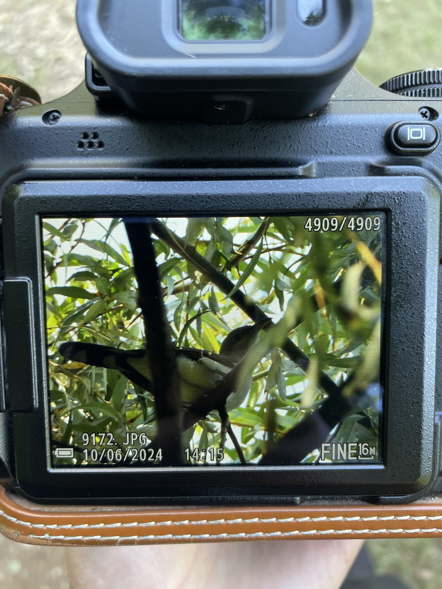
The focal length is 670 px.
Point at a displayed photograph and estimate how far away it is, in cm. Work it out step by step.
Location: (213, 339)
Edges: (48, 339), (380, 339)
Span in pixels = 380 - 48 = 332 px
Physical span: about 6.5 cm
Depth = focal length * physical span / span in pixels = 670 * 6.5 / 332 = 13.1 cm
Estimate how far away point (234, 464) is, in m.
0.14
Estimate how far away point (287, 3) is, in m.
0.11
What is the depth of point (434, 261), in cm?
13.0
